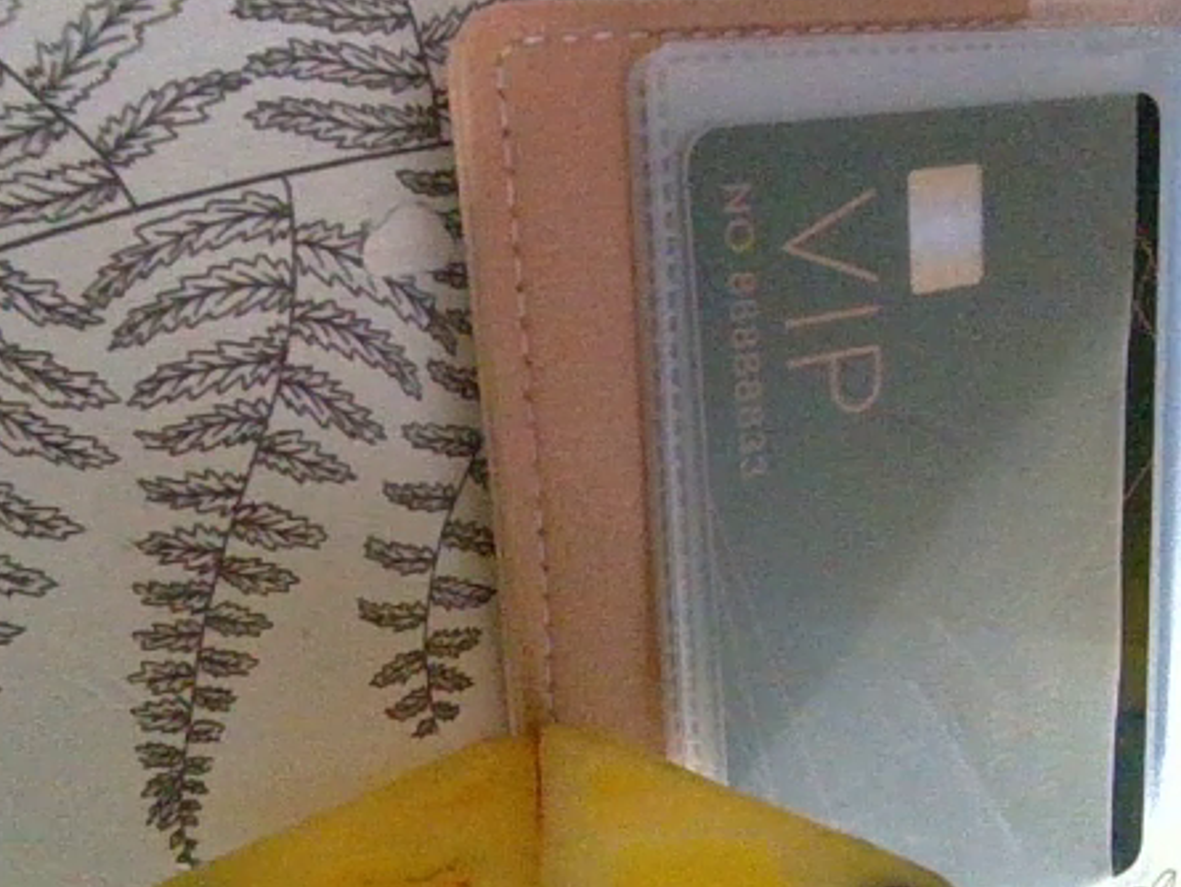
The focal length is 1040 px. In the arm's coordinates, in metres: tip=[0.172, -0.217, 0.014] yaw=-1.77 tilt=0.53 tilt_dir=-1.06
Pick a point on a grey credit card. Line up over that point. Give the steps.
Grey credit card: at (938, 458)
Where the gripper would land: (530, 773)
Error right in the image ≈ 0.039 m
Error up in the image ≈ 0.027 m
Image right, in the arm's axes = (cos(yaw), sin(yaw)) = (cos(-1.77), sin(-1.77)) = (-0.198, -0.980)
Image up, in the arm's axes = (-sin(yaw), cos(yaw)) = (0.980, -0.198)
Move = error right * image right + error up * image up = 0.039 * (-0.198, -0.980) + 0.027 * (0.980, -0.198) = (0.019, -0.044) m
Target = tip + move = (0.172, -0.217) + (0.019, -0.044) = (0.191, -0.261) m
Length of the move = sqrt(0.019^2 + (-0.044)^2) = 0.048 m
Lined up already (within 0.02 m)? 0.048 >= 0.02, so no
